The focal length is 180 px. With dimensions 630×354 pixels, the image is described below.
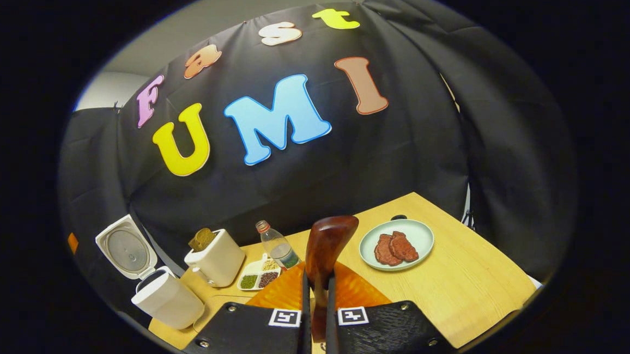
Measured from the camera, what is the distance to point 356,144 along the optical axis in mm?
628

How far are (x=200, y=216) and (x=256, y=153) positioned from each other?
444mm

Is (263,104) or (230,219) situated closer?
(263,104)

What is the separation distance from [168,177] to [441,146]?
1.226 metres

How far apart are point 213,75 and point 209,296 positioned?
0.986 m

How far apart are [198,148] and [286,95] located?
0.434 meters

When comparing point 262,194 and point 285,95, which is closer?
point 285,95

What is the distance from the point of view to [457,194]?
0.580 metres

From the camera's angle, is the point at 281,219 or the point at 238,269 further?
the point at 281,219

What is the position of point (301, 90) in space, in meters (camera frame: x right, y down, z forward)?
(-0.049, -0.366, 0.574)

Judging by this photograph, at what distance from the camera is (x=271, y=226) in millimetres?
700

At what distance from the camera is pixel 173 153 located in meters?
0.599

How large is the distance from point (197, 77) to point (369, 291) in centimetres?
94.9

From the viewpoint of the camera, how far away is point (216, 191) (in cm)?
65.6

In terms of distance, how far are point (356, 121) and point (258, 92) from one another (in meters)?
0.393

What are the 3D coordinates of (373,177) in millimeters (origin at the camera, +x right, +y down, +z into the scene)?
(227, -1, 661)

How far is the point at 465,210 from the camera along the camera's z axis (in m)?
0.584

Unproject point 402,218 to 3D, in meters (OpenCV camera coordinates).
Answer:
(0.283, 0.149, 0.501)

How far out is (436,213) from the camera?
44.9 centimetres

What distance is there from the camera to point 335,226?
9.0 cm

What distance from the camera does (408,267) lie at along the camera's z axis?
0.304 m
